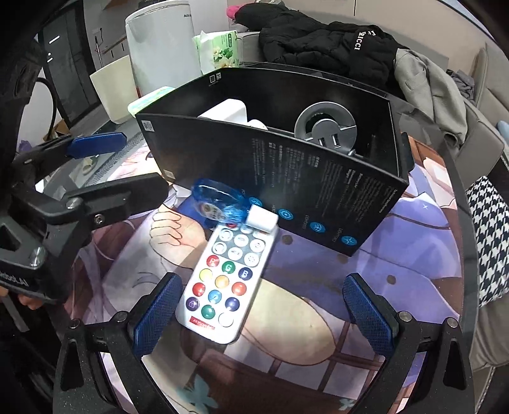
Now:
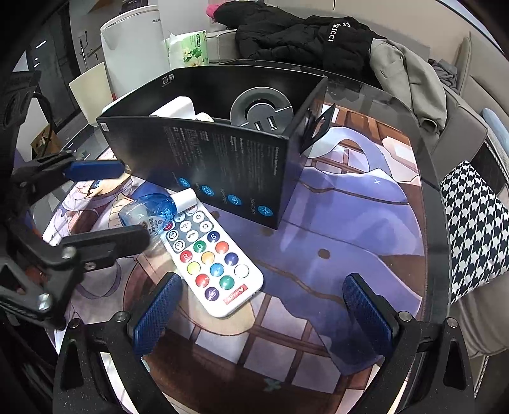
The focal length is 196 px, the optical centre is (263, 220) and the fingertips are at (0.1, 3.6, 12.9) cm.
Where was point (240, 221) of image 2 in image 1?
[316, 247]
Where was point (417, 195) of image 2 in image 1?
[455, 219]
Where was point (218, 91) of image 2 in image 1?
[274, 99]
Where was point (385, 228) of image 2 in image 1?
[434, 253]
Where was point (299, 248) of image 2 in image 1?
[371, 274]
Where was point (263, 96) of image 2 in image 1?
[327, 111]
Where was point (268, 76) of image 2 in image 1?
[333, 90]
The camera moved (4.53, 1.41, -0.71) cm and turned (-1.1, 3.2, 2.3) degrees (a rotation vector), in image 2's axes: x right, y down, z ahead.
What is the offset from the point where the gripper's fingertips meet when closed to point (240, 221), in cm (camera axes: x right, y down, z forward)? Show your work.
In image 1: (316, 247)
Lens distortion: small
Without the rotation = (316, 247) rotated by (1.1, -3.2, -2.3) degrees = (305, 241)
Parallax in x = 305 - 240 = 65 px
Pixels from centre = 305 - 263 = 42 px
Depth = (focal length × move right - pixels from centre × move ahead) / parallax = (196 × 4.53 - 42 × (-0.71)) / 65 = (887.88 - (-29.82)) / 65 = 917.7 / 65 = 14.1 cm
Right of the camera = (x - centre x) × depth / focal length = (240 - 263) × 14.1 / 196 = -1.7 cm
Down from the camera = (y - centre y) × depth / focal length = (221 - 220) × 14.1 / 196 = 0.1 cm
From the fingertips = (right, down, depth) - fingertips = (-1.7, 0.1, 14.1) - (0.1, 3.6, 12.9) = (-1.8, -3.5, 1.2) cm
Between the fingers? no
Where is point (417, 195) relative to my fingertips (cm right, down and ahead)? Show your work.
In image 1: (455, 219)
Lens distortion: too large to triangulate
Depth ≈ 15.8 cm
Right of the camera ≈ 16.3 cm
Down from the camera ≈ -2.7 cm
From the fingertips = (right, down, depth) - fingertips = (16.3, -2.7, 15.8) - (0.1, 3.6, 12.9) = (16.2, -6.3, 2.9) cm
Between the fingers? no
